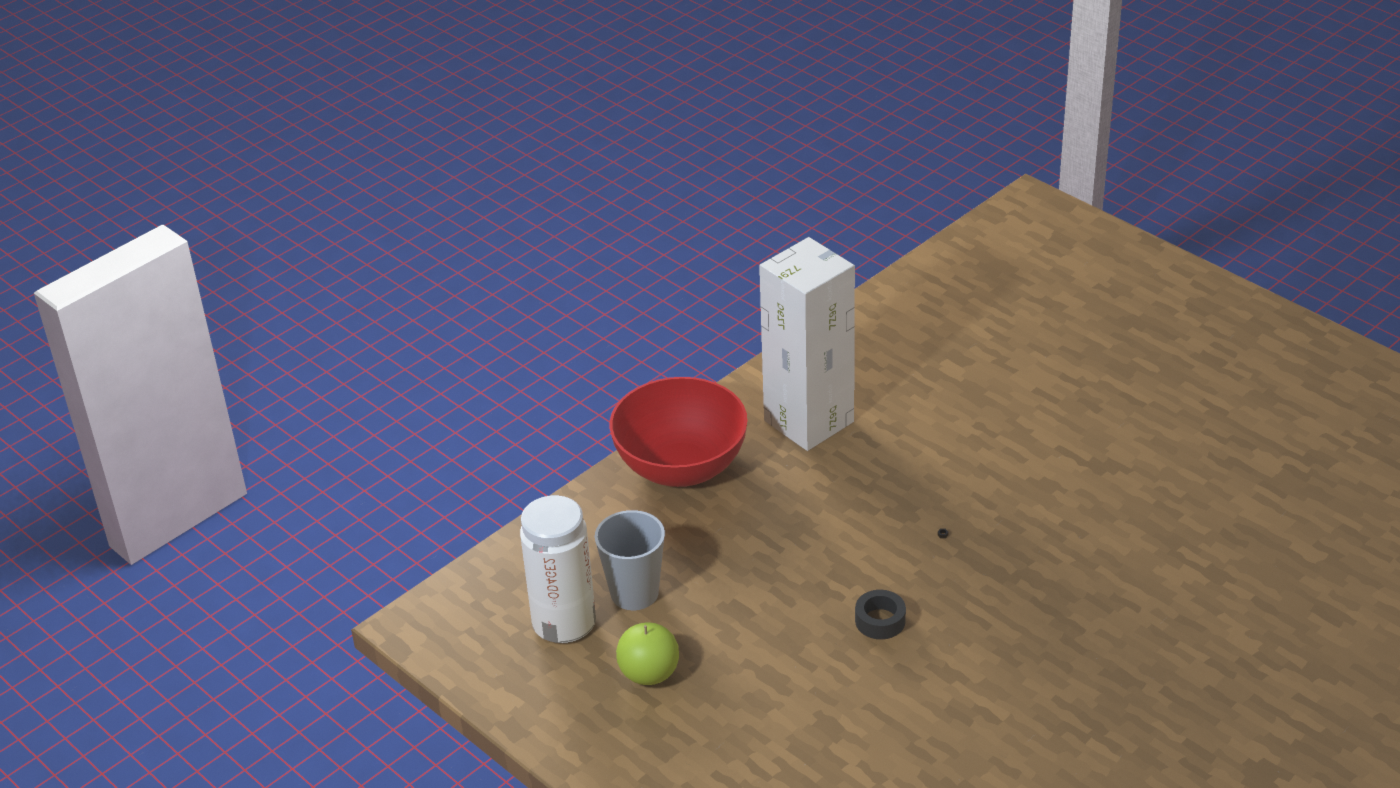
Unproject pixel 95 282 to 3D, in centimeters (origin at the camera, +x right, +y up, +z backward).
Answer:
(-90.5, 16.7, -329.7)

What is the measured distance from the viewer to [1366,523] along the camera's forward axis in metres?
2.225

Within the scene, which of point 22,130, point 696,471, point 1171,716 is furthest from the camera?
point 22,130

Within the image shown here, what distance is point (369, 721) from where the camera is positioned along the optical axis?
130.69 inches

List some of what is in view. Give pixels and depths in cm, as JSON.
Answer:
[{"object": "bowl", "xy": [678, 430], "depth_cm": 236.4}, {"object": "jar", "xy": [557, 569], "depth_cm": 207.2}]

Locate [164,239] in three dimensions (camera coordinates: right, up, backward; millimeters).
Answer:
(-821, 237, -3374)

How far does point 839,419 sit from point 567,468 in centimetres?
143.5

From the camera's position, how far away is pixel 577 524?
2.060 metres

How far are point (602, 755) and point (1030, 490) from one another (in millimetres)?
551

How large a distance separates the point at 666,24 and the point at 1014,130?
2.788ft

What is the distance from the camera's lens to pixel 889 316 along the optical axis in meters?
2.513

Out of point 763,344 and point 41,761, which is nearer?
point 763,344

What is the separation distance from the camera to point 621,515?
7.100 ft

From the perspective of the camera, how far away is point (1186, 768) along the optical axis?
1.993 meters

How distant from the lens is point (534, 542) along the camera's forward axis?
205.9cm

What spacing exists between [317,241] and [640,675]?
2.371 metres

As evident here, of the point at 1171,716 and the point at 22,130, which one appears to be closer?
the point at 1171,716

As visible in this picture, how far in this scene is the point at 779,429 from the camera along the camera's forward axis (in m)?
2.366
